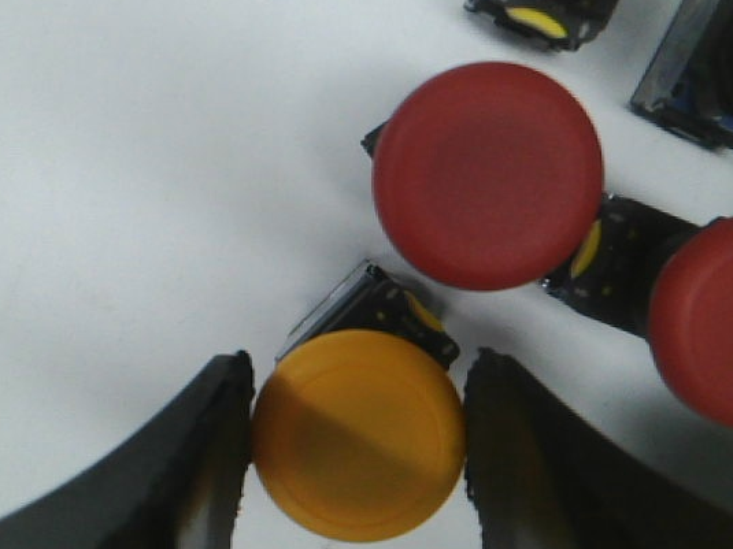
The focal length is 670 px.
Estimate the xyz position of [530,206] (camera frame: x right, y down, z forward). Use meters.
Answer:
(0.027, -0.011, 0.110)

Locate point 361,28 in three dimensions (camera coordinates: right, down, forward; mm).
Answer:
(-1, -66, 178)

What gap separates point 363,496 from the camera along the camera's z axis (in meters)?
0.119

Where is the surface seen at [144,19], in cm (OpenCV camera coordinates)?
(-5.9, -6.8, 17.8)

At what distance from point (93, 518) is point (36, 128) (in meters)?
0.145

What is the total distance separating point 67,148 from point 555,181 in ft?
0.449

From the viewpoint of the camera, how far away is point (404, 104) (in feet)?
0.363

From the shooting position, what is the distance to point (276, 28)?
7.01 inches

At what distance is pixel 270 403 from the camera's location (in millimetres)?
119

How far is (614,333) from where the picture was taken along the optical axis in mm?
192

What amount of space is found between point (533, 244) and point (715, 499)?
0.441 ft

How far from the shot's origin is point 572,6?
140 mm

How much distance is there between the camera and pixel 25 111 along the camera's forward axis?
18.3 cm

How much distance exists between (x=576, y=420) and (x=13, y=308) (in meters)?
0.161

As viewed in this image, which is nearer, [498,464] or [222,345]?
[498,464]

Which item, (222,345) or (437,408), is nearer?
(437,408)

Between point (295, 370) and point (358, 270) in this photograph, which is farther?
point (358, 270)

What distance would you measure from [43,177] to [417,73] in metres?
0.107

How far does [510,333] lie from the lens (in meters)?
0.193

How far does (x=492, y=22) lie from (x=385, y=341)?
102 mm

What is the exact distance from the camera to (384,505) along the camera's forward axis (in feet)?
0.392
